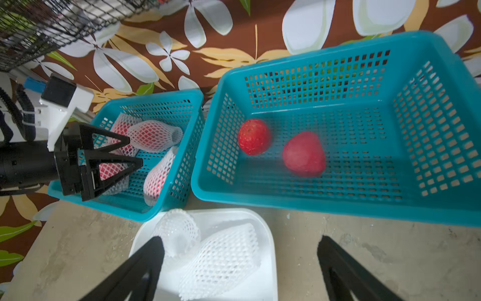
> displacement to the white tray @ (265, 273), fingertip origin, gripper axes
3.9 cm right / 19.1 cm down / 9.4 cm forward
